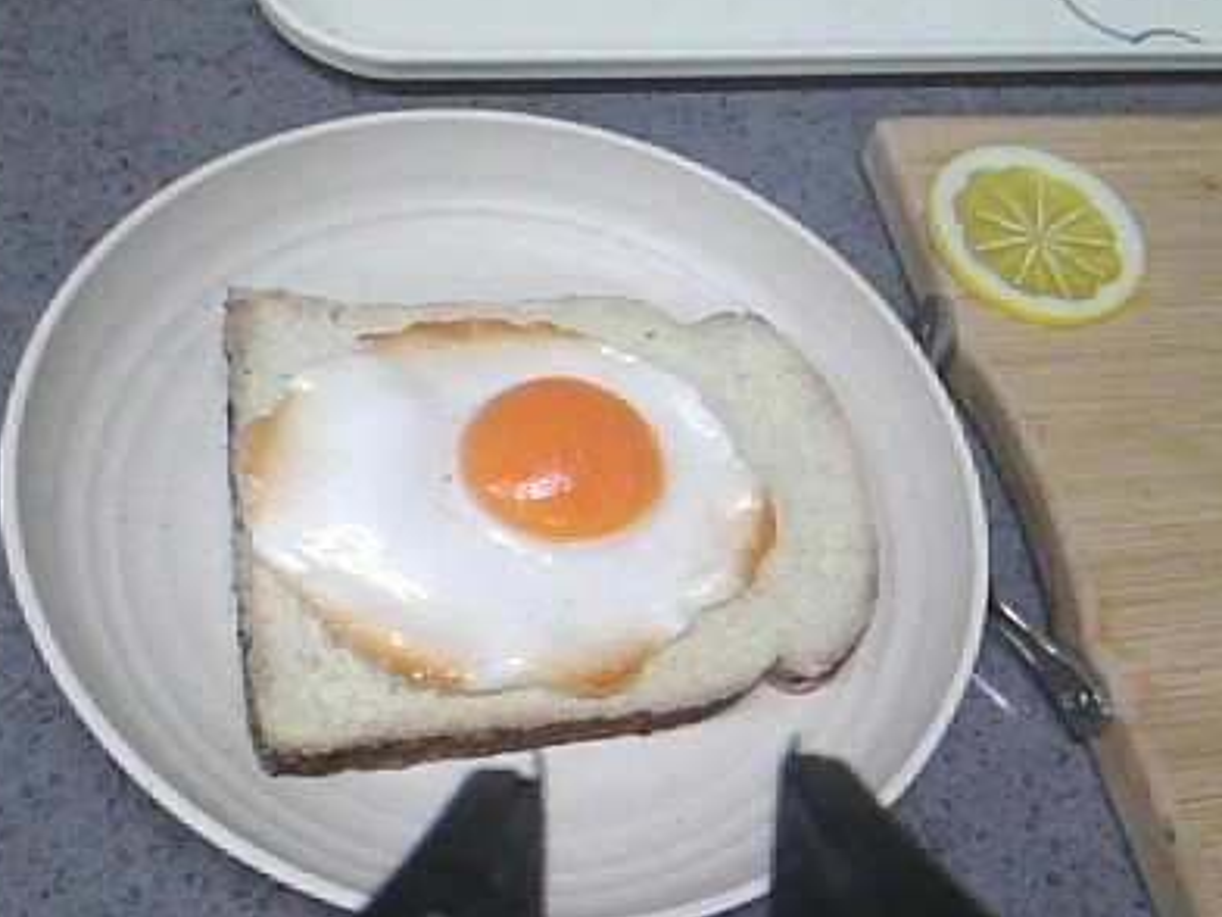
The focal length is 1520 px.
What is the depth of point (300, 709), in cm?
28.0
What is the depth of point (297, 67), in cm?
39.5
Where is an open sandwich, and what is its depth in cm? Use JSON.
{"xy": [543, 522], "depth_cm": 30.3}
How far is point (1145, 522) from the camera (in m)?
0.354
